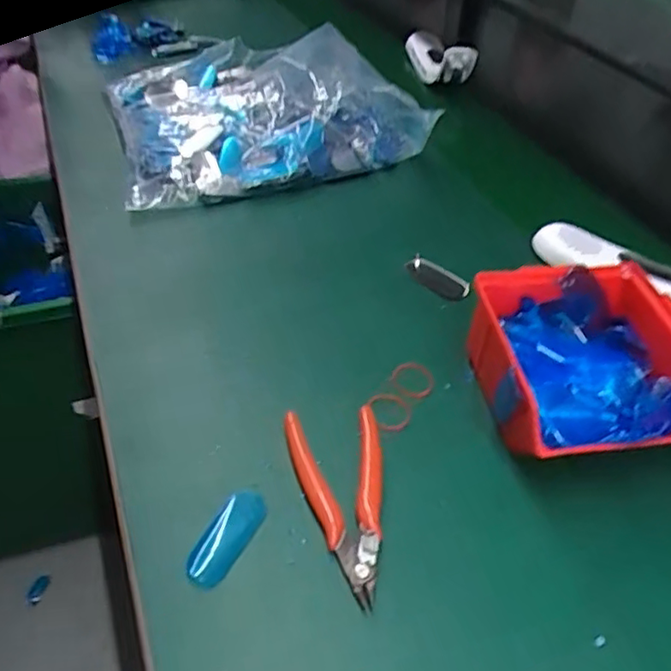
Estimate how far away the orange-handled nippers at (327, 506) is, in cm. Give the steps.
Endpoints: (289, 411), (370, 610)
Real size ≈ 12.5 cm
Size in the image = √((370 − 289)² + (610 − 411)²) = 215 px
Focal length ≈ 610 px
Distance = focal length × real size / size in the image = 610 × 12.5 / 215 = 35.5 cm
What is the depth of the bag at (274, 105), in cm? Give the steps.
Endpoints: (129, 167), (442, 109)
Real size ≈ 35.2 cm
Size in the image = √((442 − 129)² + (167 − 109)²) = 318 px
Distance = focal length × real size / size in the image = 610 × 35.2 / 318 = 67.5 cm
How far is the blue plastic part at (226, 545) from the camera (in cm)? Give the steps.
Endpoints: (257, 493), (193, 584)
Real size ≈ 6.2 cm
Size in the image = √((257 − 193)² + (584 − 493)²) = 111 px
Distance = focal length × real size / size in the image = 610 × 6.2 / 111 = 34.1 cm
